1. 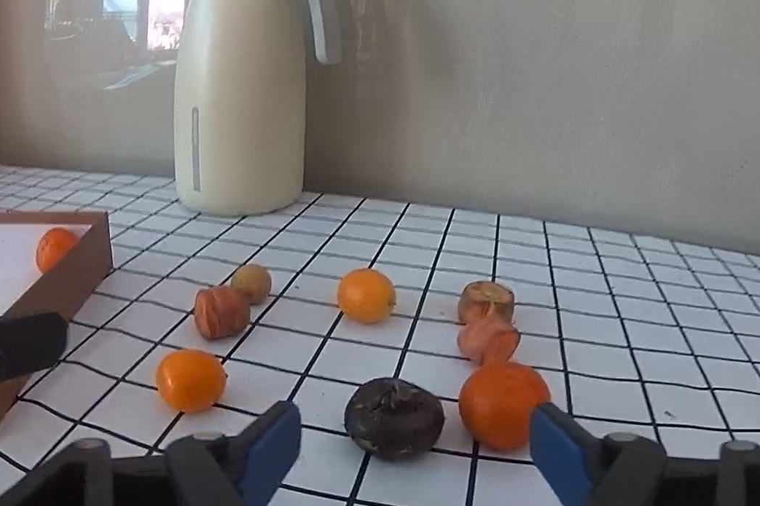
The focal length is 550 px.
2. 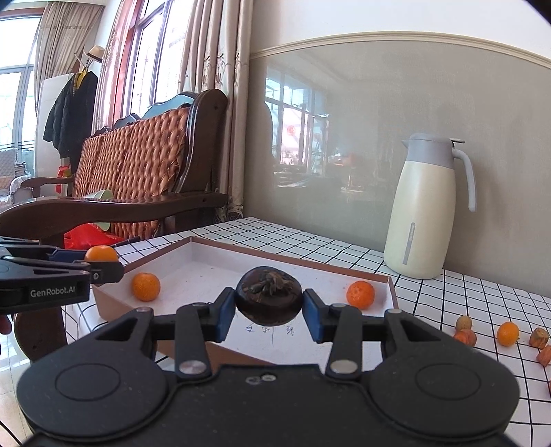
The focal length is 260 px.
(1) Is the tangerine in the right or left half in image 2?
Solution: left
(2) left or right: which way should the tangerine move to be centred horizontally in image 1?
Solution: left
